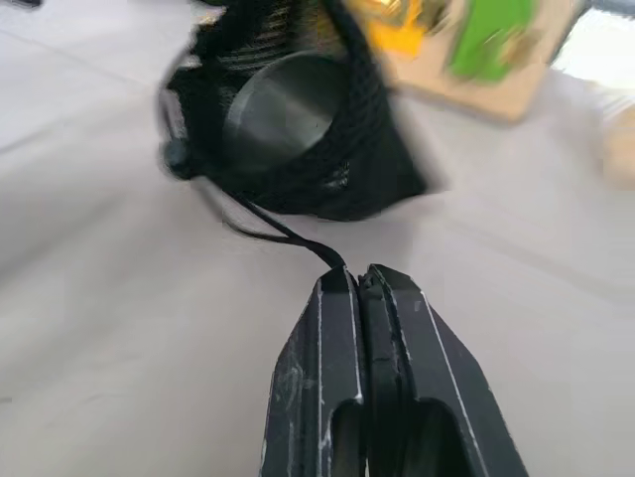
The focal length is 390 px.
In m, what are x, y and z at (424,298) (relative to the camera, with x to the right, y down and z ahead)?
(0.021, 0.011, 0.075)

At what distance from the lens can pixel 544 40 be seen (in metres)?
0.289

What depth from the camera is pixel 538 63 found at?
299mm

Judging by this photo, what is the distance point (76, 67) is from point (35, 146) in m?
0.126

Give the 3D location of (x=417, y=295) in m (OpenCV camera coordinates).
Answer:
(0.020, 0.011, 0.075)

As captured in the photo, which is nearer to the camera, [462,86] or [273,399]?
[273,399]

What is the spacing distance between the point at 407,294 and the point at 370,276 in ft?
0.041

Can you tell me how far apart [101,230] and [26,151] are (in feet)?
0.303

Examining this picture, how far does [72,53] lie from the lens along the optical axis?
13.37 inches

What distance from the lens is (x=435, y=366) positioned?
2.43 inches

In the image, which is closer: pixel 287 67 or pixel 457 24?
pixel 287 67

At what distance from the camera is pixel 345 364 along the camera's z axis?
0.062 metres

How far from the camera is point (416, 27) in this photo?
316 mm

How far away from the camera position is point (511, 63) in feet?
1.002

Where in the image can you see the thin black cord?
(288,234)

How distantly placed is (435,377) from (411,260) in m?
0.144

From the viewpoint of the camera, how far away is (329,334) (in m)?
0.068

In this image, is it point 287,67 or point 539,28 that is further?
point 539,28
